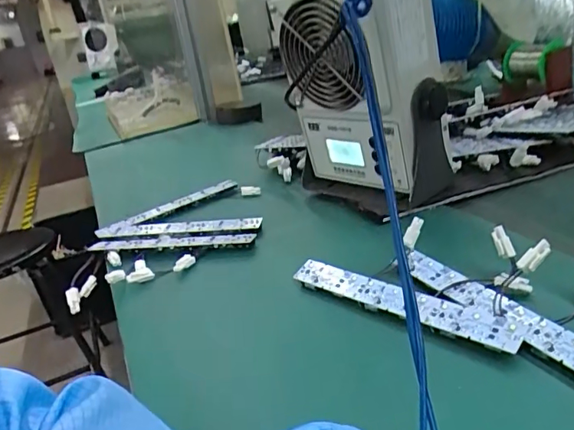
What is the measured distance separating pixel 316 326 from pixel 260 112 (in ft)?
2.62

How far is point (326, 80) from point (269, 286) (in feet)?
0.83

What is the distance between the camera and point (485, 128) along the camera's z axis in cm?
71.4

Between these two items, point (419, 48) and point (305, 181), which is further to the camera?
point (305, 181)

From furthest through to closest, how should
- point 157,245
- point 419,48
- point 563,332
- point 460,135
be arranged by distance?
point 460,135 > point 157,245 > point 419,48 > point 563,332

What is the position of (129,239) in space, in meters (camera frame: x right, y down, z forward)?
(-0.181, 0.029, 0.581)

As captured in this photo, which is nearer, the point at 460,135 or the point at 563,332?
the point at 563,332

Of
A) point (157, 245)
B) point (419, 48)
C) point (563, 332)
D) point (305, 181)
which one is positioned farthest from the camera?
point (305, 181)

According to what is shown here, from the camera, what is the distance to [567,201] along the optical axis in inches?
23.35

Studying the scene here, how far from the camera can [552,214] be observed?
0.58 m

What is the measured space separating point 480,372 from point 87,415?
0.794 feet

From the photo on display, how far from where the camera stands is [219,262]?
20.53 inches

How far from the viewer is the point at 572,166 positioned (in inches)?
25.11

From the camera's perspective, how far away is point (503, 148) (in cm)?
67.0

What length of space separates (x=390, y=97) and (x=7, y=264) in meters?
1.20

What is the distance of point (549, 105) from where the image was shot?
29.19 inches

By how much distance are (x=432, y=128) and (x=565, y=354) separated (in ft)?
0.92

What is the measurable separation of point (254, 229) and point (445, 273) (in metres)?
0.22

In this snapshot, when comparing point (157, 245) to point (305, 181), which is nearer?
point (157, 245)

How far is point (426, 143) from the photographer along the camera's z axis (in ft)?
1.74

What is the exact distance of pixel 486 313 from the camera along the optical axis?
348 mm

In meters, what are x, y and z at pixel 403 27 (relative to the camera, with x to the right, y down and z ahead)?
(0.107, -0.174, 0.465)

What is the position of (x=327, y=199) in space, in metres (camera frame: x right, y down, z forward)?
(0.051, -0.020, 0.628)
